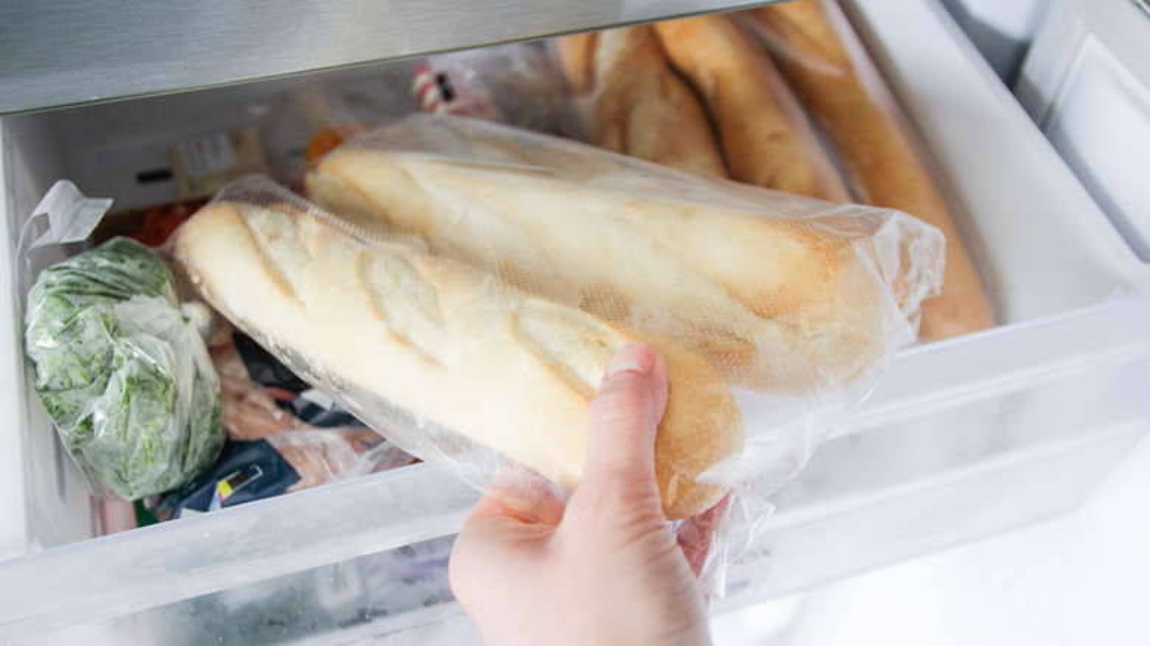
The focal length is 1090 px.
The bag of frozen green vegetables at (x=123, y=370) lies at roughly 43.3 centimeters from the camera.
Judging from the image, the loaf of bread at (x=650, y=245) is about 25.0 centimeters long.
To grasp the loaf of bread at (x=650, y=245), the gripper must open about 6.6 centimeters.
